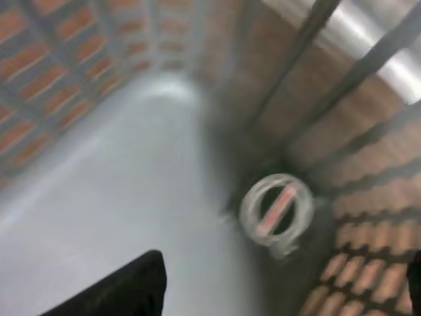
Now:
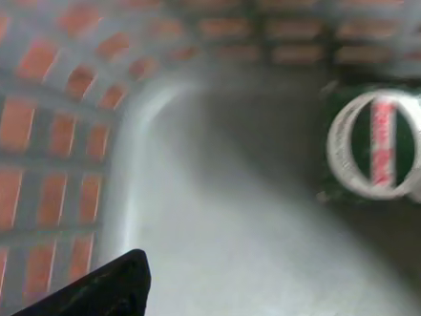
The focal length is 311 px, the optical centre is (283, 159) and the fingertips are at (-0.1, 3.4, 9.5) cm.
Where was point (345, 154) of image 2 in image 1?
[254, 203]
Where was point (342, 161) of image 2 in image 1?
[250, 206]
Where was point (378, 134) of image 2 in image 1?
[277, 204]
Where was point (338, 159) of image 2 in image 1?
[249, 203]
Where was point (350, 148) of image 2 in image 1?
[260, 202]
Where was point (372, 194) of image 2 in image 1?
[252, 236]
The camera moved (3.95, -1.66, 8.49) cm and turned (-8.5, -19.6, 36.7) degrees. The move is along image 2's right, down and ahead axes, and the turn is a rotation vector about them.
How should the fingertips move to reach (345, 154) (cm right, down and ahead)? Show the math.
In image 1: (254, 203)
Lens distortion: small
Without the rotation = (254, 203) rotated by (8.5, 19.6, -36.7) degrees = (373, 135)
Parallax in x = 373 - 345 = 28 px
Pixels from centre = 373 - 283 = 90 px
Depth = (focal length · move right - pixels from centre · move ahead) / parallax = (311 · 3.95 - 90 · 8.49) / 28 = (1228.45 - 764.1) / 28 = 464.35 / 28 = 16.6 cm
Right of the camera = (x - centre x) · depth / focal length = (345 - 283) · 16.6 / 311 = 3.3 cm
Down from the camera = (y - centre y) · depth / focal length = (154 - 159) · 16.6 / 311 = -0.3 cm
From the fingertips = (right, down, depth) - fingertips = (3.3, -0.3, 16.6) - (-0.1, 3.4, 9.5) = (3.4, -3.7, 7.1) cm
Between the fingers? no
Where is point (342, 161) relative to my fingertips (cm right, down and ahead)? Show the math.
In image 1: (250, 206)
Lens distortion: small
Without the rotation = (250, 206) rotated by (8.5, 19.6, -36.7) degrees = (372, 140)
Parallax in x = 372 - 342 = 30 px
Pixels from centre = 372 - 283 = 89 px
Depth = (focal length · move right - pixels from centre · move ahead) / parallax = (311 · 3.95 - 89 · 8.49) / 30 = (1228.45 - 755.61) / 30 = 472.84 / 30 = 15.8 cm
Right of the camera = (x - centre x) · depth / focal length = (342 - 283) · 15.8 / 311 = 3.0 cm
Down from the camera = (y - centre y) · depth / focal length = (161 - 159) · 15.8 / 311 = 0.1 cm
From the fingertips = (right, down, depth) - fingertips = (3.0, 0.1, 15.8) - (-0.1, 3.4, 9.5) = (3.1, -3.3, 6.3) cm
Between the fingers? no
